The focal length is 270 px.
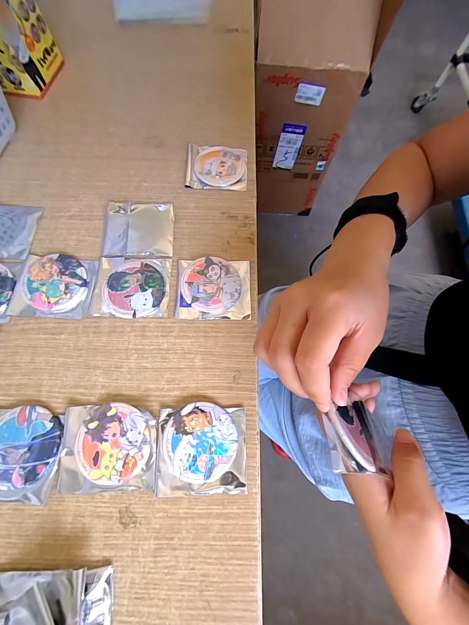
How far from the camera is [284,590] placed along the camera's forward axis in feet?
2.51

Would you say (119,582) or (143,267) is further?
(143,267)

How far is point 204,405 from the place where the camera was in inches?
9.59

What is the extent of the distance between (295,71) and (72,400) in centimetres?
89.3

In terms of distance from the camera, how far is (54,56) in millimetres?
393

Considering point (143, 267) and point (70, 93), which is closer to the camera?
point (143, 267)

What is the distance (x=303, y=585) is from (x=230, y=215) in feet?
3.40

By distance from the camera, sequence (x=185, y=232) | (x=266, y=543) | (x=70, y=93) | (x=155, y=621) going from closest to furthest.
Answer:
(x=155, y=621)
(x=185, y=232)
(x=70, y=93)
(x=266, y=543)

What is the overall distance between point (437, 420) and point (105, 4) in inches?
32.50

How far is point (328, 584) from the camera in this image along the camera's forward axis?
0.78m

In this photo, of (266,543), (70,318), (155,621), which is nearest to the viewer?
(155,621)

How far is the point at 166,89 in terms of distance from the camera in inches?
15.31

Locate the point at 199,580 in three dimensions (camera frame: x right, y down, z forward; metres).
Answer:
(-0.027, 0.207, 0.207)

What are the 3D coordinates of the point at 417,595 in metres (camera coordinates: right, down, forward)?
(0.107, 0.167, 0.158)

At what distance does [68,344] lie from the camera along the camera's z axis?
10.49 inches

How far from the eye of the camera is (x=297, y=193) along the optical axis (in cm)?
108.0

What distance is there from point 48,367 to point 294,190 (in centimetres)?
105.9

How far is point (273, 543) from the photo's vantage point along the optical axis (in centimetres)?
81.3

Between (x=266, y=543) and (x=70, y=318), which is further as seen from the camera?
(x=266, y=543)

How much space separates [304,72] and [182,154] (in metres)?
0.61

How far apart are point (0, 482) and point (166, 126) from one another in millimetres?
436

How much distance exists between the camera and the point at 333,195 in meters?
1.17

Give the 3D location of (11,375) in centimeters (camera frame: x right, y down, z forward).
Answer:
(-21.2, 6.0, 25.5)
